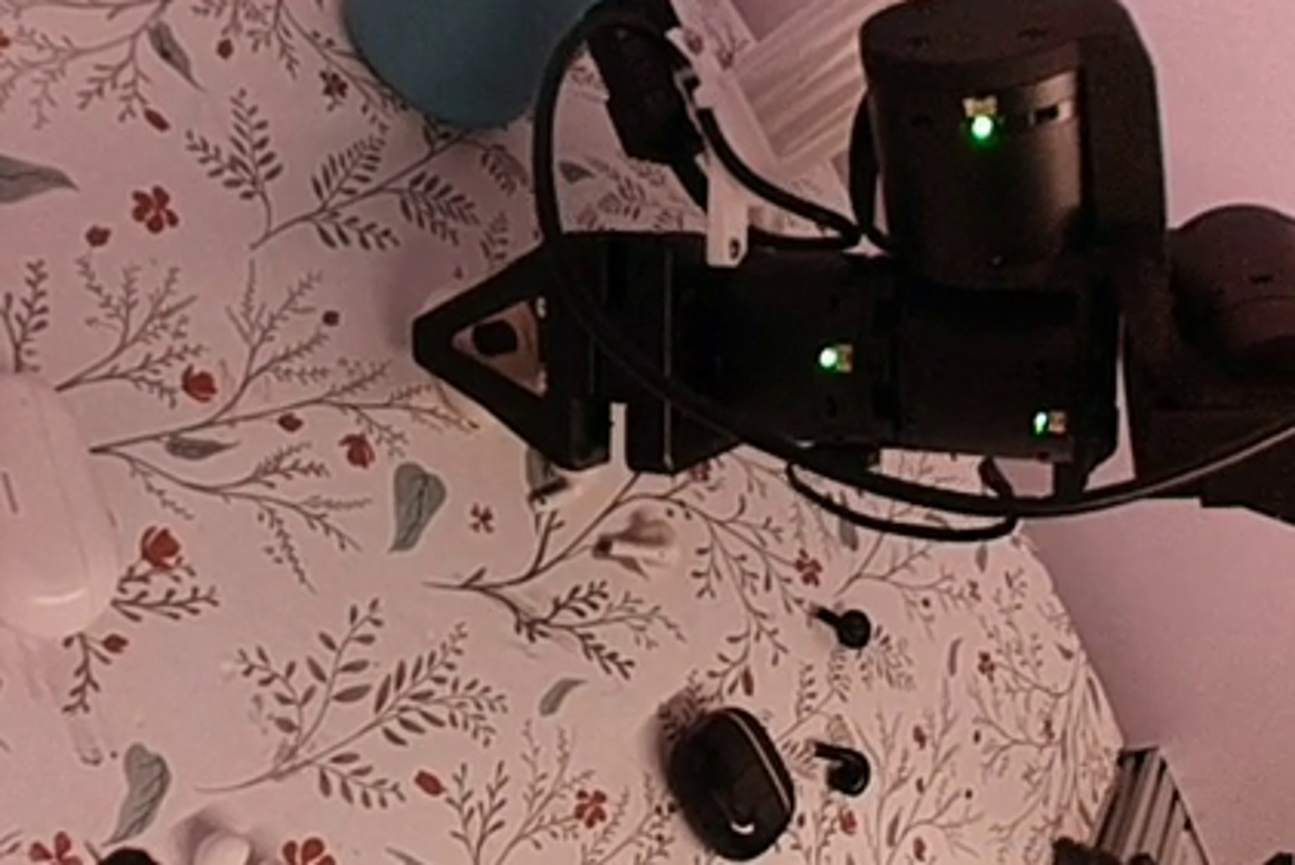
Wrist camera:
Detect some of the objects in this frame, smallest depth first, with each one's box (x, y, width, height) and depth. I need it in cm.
black computer mouse: [667, 708, 130, 154]; 34.3 cm
black earbud: [812, 742, 59, 55]; 41.0 cm
black earbud: [812, 606, 62, 44]; 45.4 cm

